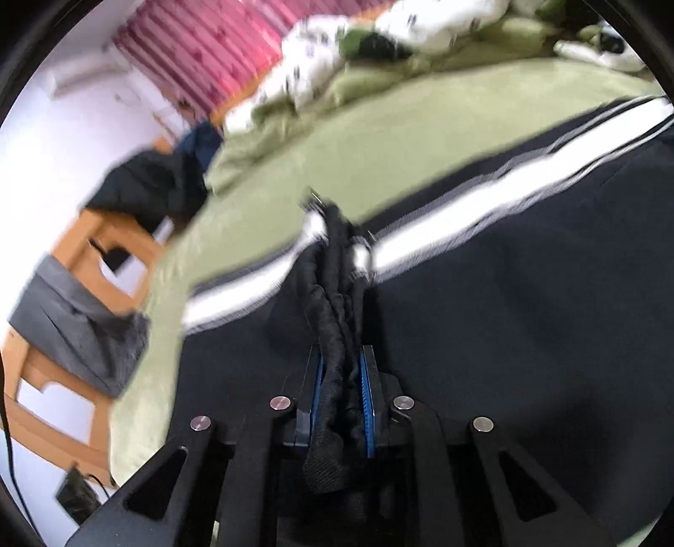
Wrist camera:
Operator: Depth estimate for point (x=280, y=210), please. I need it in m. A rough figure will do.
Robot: 0.41 m
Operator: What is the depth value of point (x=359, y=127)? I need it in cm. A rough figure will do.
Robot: 46 cm
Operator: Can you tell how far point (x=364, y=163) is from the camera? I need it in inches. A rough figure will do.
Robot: 13 in
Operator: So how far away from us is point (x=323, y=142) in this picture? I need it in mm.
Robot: 518 mm
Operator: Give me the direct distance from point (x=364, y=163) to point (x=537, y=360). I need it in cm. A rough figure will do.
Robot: 32 cm
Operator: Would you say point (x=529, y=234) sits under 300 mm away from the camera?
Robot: yes
